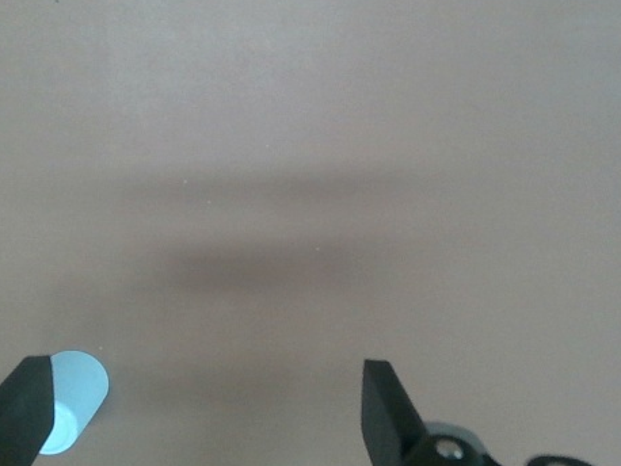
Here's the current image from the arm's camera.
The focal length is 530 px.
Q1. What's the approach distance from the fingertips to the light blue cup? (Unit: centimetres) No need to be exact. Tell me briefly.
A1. About 33 centimetres, forward only.

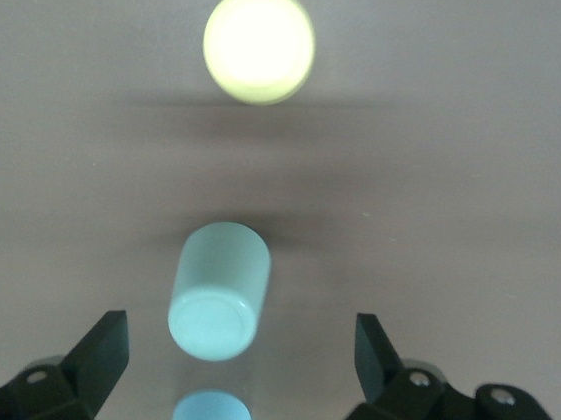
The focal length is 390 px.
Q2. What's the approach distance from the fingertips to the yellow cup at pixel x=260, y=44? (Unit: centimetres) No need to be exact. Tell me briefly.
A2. About 4 centimetres, forward only.

